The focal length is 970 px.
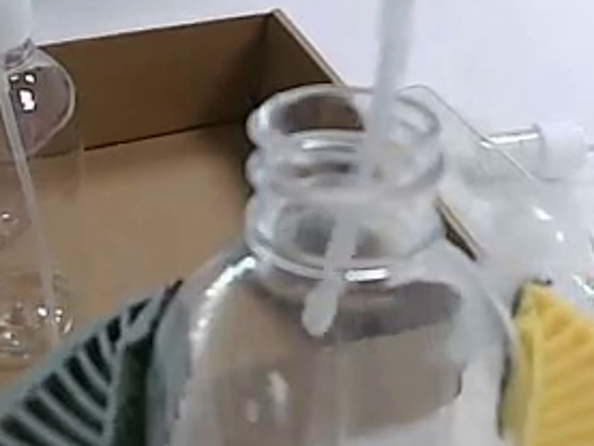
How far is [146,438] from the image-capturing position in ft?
0.356

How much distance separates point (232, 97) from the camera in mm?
432

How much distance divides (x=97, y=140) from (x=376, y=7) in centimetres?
20.5

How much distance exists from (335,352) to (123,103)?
32.0 cm

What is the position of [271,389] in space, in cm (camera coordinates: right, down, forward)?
(-0.3, 1.9, 11.2)

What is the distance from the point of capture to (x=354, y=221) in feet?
0.368

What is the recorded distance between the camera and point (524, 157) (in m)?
0.444

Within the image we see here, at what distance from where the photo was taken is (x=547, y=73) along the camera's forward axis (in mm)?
505

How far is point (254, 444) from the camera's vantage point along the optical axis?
0.112 meters

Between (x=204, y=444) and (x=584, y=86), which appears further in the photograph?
(x=584, y=86)

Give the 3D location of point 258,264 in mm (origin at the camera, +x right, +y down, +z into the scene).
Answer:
(-5, 5, 114)

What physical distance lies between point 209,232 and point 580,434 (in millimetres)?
293

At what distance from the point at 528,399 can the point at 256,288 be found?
1.27 inches

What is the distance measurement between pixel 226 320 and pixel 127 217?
28.3 cm

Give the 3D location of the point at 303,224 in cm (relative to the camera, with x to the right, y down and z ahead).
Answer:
(0.1, 0.0, 11.3)

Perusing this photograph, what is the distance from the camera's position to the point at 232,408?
0.368ft

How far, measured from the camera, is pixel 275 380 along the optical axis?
0.112 m

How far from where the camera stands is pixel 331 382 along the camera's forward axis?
0.111 metres

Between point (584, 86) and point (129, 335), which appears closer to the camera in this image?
point (129, 335)

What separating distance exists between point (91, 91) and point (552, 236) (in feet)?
0.665
